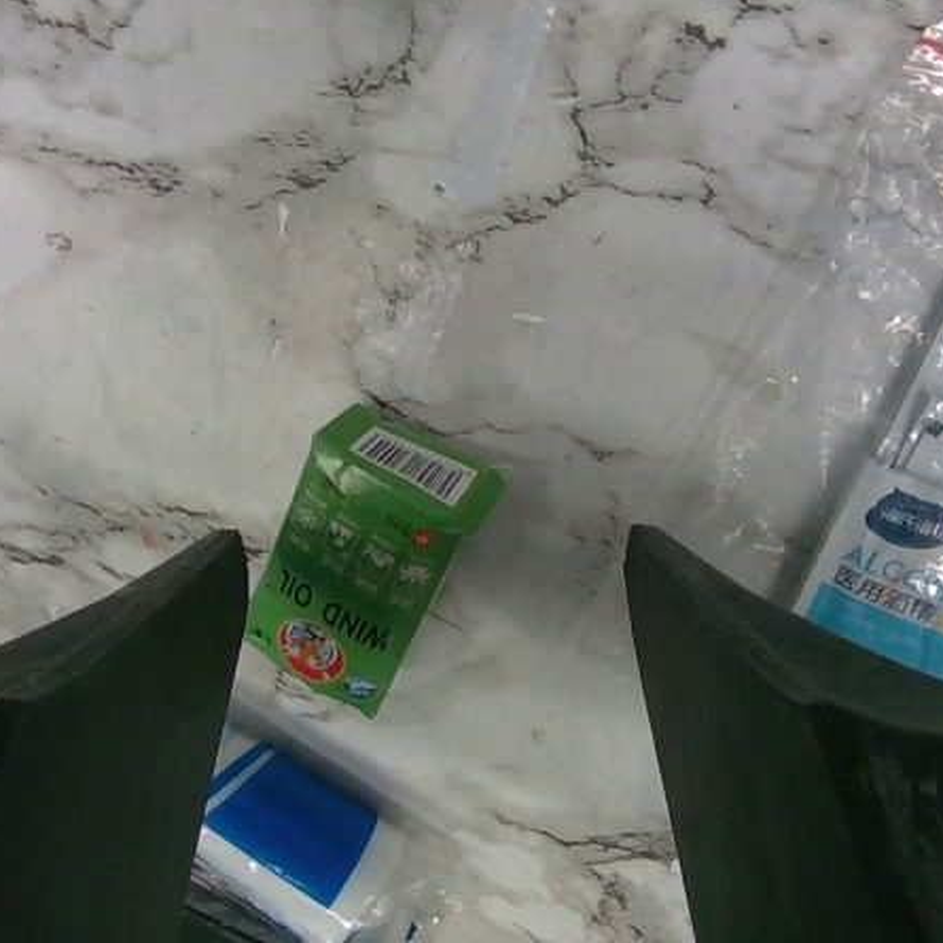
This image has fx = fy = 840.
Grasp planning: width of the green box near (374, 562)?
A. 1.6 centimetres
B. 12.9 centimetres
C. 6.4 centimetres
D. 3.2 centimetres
D. 3.2 centimetres
